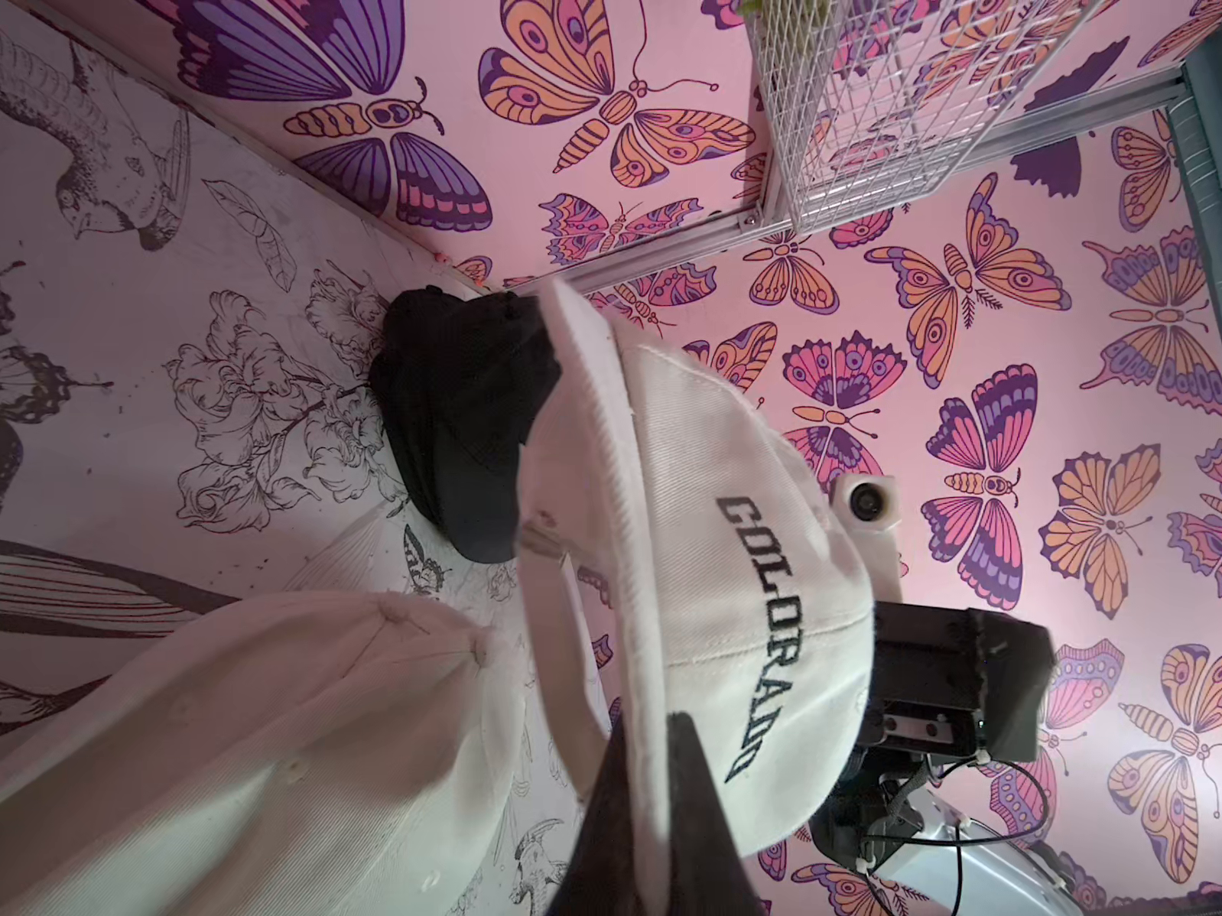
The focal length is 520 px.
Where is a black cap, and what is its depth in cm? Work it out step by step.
Pixel: (464, 371)
Endpoints: (428, 518), (483, 297)
Size in pixels = sqrt((483 - 428)^2 + (518 - 297)^2) = 228 px
Physical size: about 16.8 cm
Distance = focal length * physical size / size in pixels = 520 * 16.8 / 228 = 38.3 cm
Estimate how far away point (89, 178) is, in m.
0.233
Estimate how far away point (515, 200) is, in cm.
55.3
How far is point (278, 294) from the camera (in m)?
0.325
